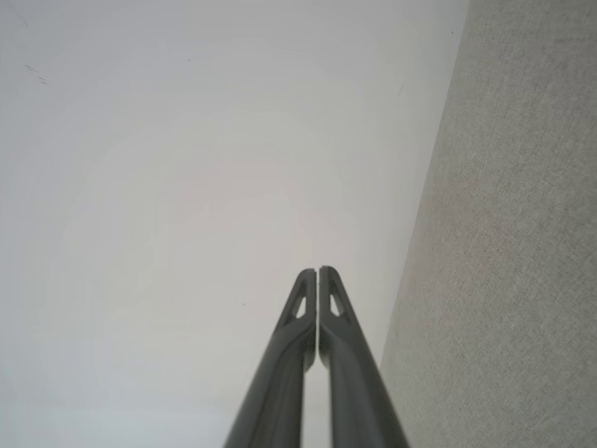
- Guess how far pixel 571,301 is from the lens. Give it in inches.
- 6.0 inches
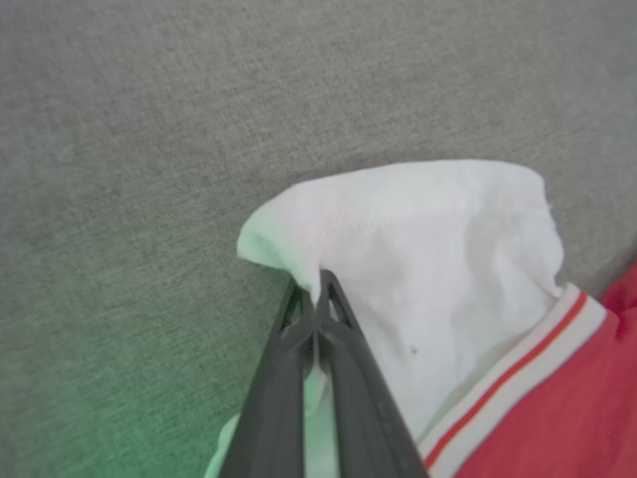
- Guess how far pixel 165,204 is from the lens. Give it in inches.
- 4.7 inches
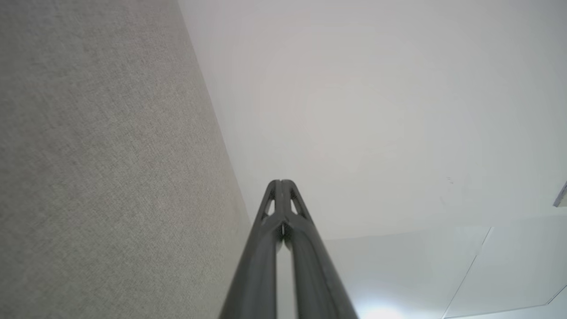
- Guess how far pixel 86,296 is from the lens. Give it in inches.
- 5.6 inches
